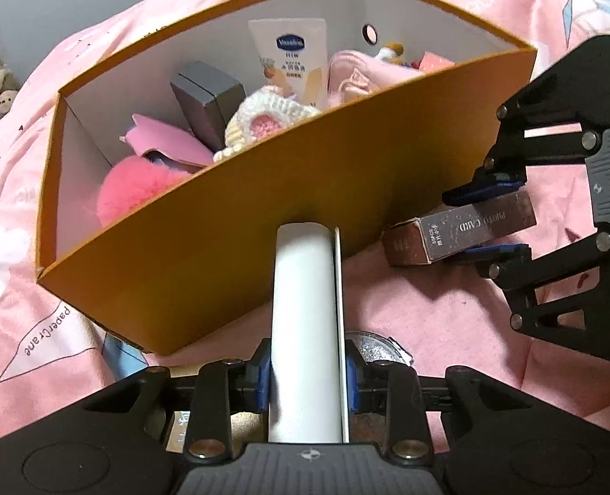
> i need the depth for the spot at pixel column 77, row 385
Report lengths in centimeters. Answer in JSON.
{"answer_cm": 16.3}
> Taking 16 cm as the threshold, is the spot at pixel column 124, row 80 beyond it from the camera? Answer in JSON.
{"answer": true}
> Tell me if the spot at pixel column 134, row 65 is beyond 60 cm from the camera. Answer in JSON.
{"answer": false}
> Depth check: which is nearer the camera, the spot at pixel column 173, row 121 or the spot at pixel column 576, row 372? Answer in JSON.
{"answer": "spot at pixel column 576, row 372"}
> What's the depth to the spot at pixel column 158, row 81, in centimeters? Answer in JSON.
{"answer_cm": 26.6}
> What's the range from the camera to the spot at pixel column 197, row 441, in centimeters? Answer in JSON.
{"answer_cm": 6.0}
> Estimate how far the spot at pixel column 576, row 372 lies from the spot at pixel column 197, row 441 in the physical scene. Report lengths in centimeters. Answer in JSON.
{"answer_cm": 20.5}
